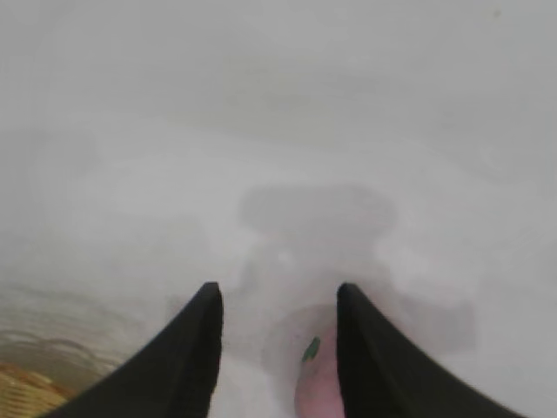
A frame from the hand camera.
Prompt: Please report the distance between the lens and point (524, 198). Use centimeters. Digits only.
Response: 26.7

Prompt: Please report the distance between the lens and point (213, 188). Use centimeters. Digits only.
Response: 28.6

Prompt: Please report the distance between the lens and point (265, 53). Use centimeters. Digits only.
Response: 29.4

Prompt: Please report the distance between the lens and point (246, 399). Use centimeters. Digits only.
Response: 26.8

